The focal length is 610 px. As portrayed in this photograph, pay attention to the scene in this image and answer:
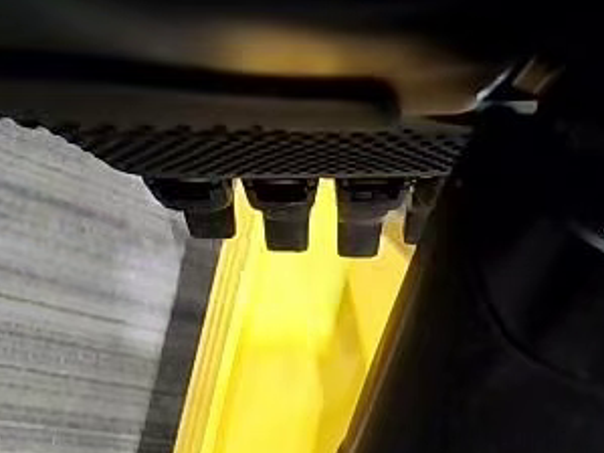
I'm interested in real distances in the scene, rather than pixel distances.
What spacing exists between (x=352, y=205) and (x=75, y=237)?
526mm

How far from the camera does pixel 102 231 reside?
2.032ft

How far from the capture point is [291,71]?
59mm

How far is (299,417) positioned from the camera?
0.468 metres

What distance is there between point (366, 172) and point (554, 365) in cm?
3.8

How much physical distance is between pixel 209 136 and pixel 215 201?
2.44 inches

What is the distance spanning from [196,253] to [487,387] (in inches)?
24.41

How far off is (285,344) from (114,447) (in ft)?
0.868

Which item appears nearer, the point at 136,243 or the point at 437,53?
the point at 437,53

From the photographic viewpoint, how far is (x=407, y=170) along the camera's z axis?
0.087 m

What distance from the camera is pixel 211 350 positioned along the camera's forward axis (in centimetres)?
46.6

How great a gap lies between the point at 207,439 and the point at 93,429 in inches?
8.70

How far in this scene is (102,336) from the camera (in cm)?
61.3

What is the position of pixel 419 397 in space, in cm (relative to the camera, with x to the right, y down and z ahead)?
(1.4, 2.1, 7.0)

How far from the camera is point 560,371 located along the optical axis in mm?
63

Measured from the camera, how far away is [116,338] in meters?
0.621

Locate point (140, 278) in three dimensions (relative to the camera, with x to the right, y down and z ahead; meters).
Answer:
(-0.167, 0.056, 0.638)

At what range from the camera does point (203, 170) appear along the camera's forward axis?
92 millimetres

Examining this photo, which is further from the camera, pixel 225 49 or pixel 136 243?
pixel 136 243

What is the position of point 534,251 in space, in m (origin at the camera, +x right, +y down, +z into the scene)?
(0.023, 0.003, 0.060)
